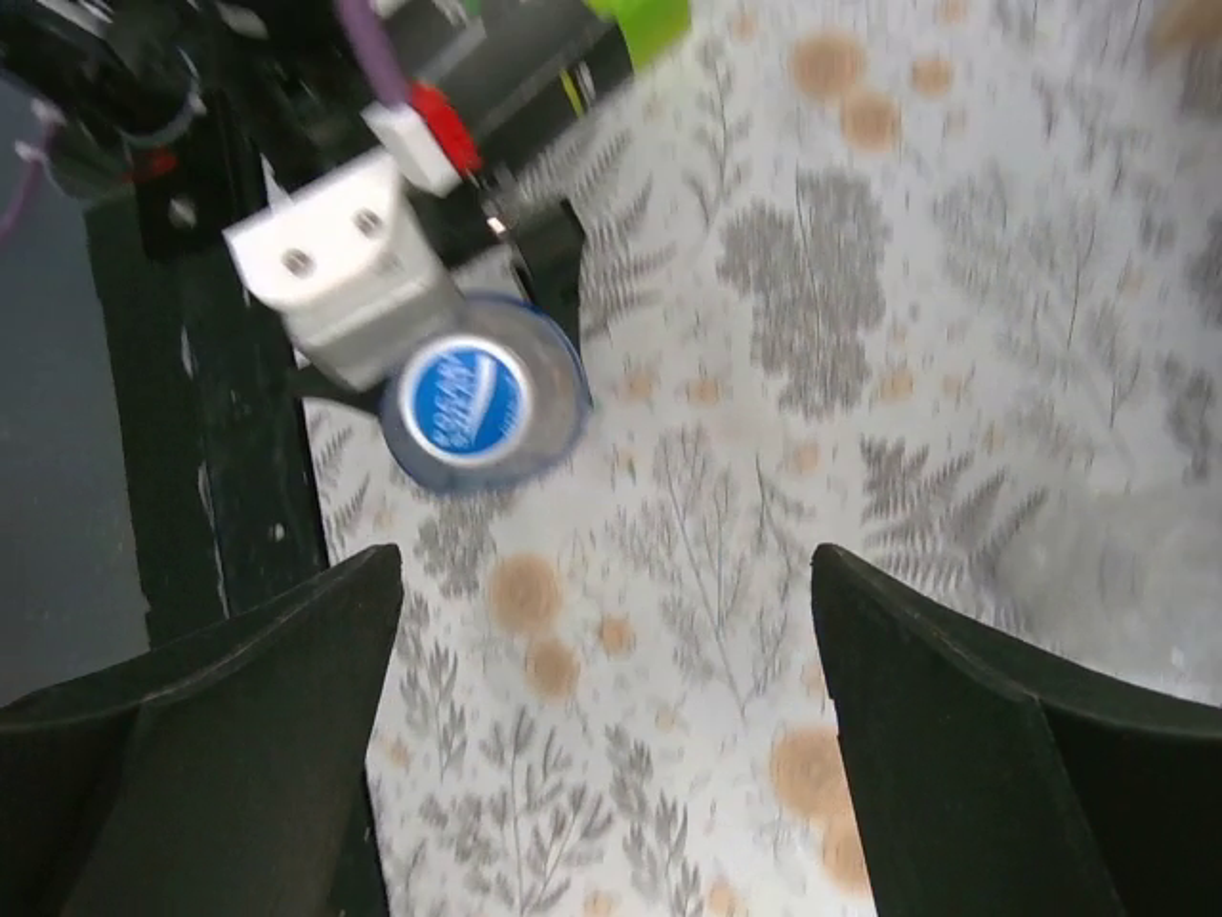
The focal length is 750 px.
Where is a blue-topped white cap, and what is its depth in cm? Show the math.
Location: (464, 390)
Edges: (445, 339), (486, 462)
Apparent size = sqrt((486 - 445)^2 + (462 - 339)^2) = 130 px
True size: about 2.9 cm
Depth = focal length * true size / apparent size = 750 * 2.9 / 130 = 16.7 cm
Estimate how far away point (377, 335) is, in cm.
18.7
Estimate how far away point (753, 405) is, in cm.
38.9
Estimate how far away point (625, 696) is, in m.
0.385
